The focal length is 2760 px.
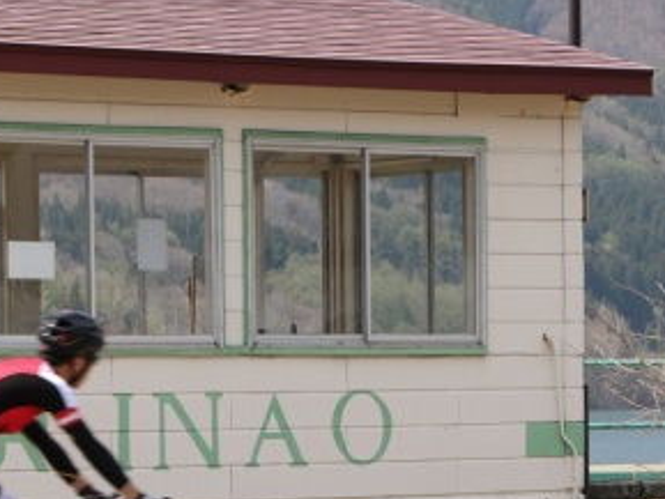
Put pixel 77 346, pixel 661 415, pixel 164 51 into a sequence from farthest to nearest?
pixel 661 415, pixel 164 51, pixel 77 346

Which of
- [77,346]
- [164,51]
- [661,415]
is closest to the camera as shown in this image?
[77,346]

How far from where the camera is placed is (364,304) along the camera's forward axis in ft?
61.7

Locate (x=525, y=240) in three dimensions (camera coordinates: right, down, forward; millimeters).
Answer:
(1337, -63, 19086)

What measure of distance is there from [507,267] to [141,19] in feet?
9.92

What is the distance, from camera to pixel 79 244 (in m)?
18.0

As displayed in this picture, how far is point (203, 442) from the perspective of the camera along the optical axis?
17914 millimetres

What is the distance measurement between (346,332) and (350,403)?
0.58 metres

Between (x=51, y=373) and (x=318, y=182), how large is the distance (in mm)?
8647

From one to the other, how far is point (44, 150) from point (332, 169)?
2.24 m

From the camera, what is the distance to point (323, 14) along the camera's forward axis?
791 inches

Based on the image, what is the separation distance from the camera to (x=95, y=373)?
1754cm

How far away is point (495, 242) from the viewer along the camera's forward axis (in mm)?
18929

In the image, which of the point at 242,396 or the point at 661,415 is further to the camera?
the point at 661,415

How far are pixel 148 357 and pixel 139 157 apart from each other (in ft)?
4.31

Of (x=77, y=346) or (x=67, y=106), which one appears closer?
(x=77, y=346)

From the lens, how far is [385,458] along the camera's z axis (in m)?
18.5

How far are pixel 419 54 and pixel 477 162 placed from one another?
2.81ft

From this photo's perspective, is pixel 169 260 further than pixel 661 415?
No

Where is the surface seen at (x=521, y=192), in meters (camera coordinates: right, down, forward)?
(1.30, -0.40, 19.05)

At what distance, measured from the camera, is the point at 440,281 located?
19.0m

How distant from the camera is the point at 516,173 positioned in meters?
19.0

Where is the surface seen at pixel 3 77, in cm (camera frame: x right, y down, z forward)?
(-206, -108, 1733)
